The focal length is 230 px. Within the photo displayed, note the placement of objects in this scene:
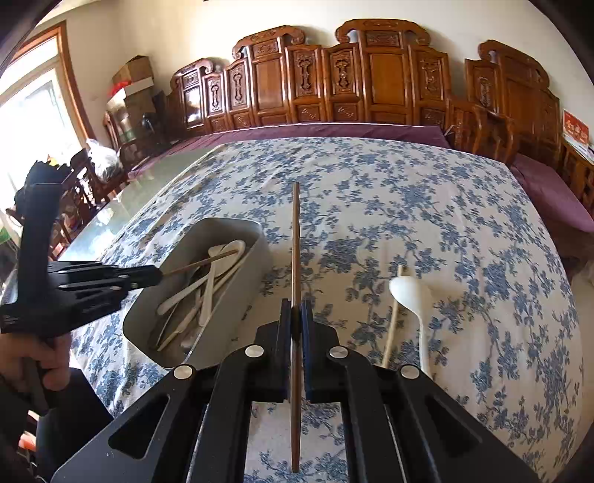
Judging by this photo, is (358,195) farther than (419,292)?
Yes

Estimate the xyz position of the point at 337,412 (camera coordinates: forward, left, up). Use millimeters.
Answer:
(169, -38, -148)

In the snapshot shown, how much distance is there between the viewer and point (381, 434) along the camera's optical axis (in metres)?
0.041

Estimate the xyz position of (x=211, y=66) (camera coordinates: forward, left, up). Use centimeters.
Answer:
(117.5, 61.0, 134.1)

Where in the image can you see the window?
(33, 112)

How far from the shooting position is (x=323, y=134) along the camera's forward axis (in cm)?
99.0

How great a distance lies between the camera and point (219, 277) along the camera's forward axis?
299mm

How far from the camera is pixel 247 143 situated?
71.9 cm

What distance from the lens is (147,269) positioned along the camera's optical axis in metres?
0.195

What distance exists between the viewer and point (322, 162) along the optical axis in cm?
50.8

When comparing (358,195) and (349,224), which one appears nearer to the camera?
(349,224)

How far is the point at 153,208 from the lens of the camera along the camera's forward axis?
1.695ft

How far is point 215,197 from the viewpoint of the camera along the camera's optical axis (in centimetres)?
46.8

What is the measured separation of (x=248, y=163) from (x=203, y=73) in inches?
54.93

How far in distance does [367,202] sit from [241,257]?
0.225 m

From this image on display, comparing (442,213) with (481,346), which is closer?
(481,346)

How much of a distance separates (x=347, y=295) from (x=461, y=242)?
0.198 metres

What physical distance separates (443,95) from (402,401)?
134.5cm
